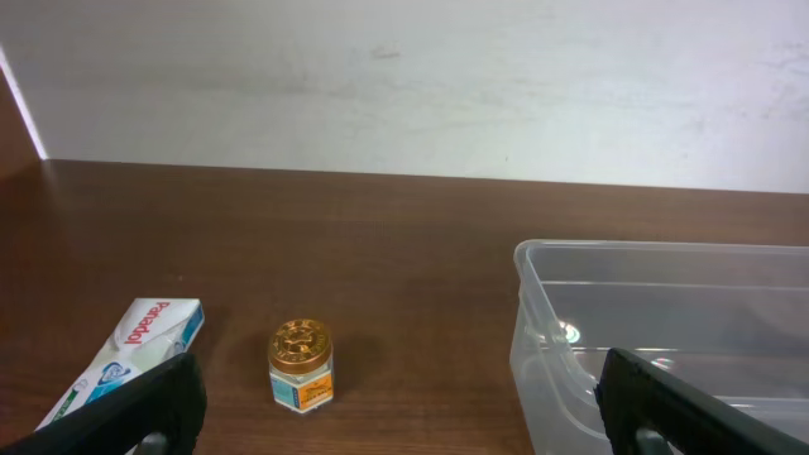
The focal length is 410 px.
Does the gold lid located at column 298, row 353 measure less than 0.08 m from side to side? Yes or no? yes
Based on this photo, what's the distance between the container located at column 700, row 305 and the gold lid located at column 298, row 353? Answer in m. 0.295
